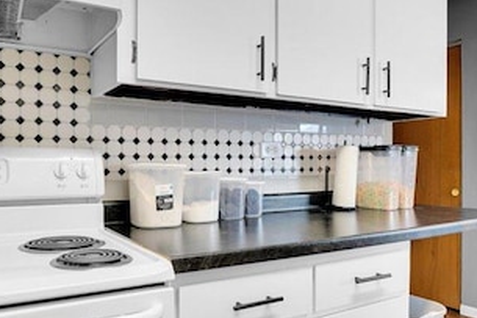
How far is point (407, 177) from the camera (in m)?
2.07
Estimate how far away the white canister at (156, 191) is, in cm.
154.3
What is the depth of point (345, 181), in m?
2.05
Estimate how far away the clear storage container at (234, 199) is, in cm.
173.5
